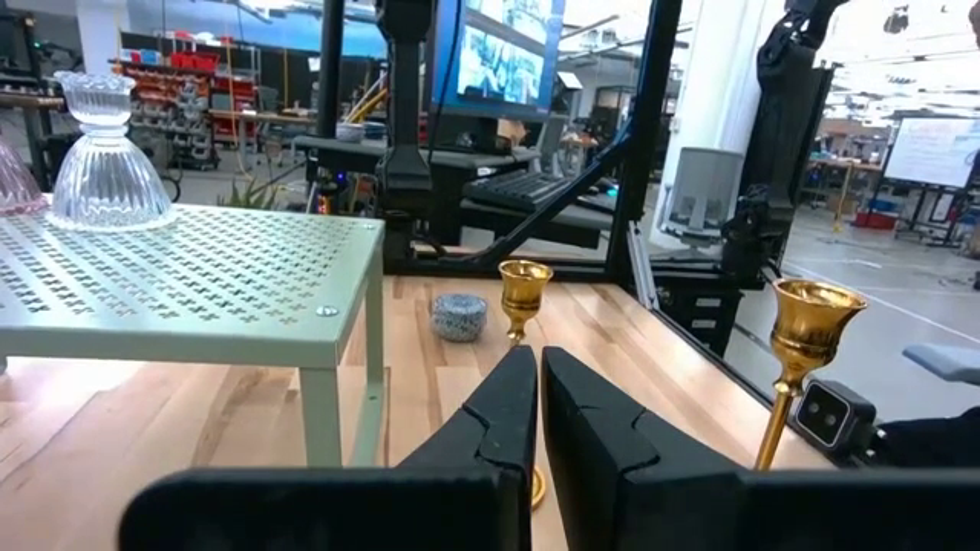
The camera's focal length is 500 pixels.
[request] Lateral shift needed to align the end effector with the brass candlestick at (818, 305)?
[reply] right: 10.9cm
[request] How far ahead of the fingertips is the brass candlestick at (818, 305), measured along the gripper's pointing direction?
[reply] 7.1cm
